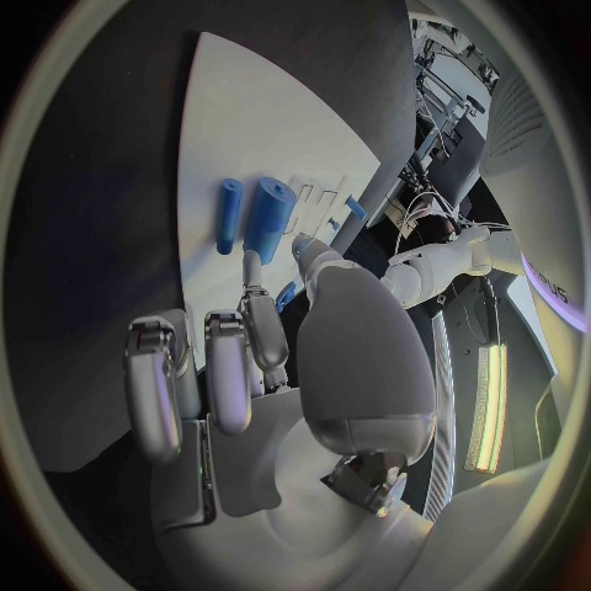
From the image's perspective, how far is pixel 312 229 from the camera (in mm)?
224

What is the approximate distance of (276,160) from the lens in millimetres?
121

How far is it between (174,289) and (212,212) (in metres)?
0.071

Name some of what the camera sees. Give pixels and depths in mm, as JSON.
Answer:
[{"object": "thick cylinder", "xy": [269, 219], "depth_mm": 123}, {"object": "board", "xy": [235, 123], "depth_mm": 77}]

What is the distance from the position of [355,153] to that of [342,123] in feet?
0.229

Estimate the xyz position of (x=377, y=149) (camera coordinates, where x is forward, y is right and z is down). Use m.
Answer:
(0.243, 0.163, -0.220)

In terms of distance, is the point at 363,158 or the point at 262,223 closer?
the point at 262,223

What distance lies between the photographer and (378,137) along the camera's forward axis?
214 mm

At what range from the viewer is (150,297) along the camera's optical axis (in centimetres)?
11.4

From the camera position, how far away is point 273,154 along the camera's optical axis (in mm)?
114

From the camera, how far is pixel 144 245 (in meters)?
0.085

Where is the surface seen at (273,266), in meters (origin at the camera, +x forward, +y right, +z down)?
(0.259, -0.027, -0.036)

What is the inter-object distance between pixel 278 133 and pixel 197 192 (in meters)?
0.069

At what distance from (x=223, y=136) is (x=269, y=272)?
0.619 ft

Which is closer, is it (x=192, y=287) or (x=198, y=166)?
(x=198, y=166)

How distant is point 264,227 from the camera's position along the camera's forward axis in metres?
0.127

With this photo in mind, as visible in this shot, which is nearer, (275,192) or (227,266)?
(275,192)

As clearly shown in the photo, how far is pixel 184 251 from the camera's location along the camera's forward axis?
112 mm
